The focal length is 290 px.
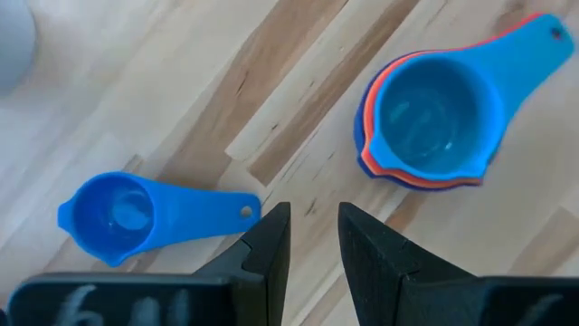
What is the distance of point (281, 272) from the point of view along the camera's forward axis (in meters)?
0.078

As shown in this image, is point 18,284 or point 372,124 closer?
point 372,124

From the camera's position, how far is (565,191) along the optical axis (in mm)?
221

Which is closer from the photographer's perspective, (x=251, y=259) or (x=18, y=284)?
(x=251, y=259)

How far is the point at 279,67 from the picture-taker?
0.234 meters

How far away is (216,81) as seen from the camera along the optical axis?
236mm

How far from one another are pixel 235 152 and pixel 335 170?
0.262 ft

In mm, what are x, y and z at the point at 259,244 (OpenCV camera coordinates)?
(-8, 19, 72)

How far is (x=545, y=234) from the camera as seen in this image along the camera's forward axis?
22.1 cm

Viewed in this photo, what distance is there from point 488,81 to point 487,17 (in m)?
0.101

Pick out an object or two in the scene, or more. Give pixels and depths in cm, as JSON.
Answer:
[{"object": "small blue cup", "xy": [136, 211], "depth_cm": 22.9}]

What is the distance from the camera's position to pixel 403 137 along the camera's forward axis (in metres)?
0.202

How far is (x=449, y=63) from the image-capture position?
0.169 meters

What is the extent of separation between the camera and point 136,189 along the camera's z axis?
0.727 feet

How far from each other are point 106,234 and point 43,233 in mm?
73

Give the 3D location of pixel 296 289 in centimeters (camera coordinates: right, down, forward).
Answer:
(0.4, 9.7, 22.9)

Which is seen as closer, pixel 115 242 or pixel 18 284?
pixel 115 242

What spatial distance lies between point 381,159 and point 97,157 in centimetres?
22.3
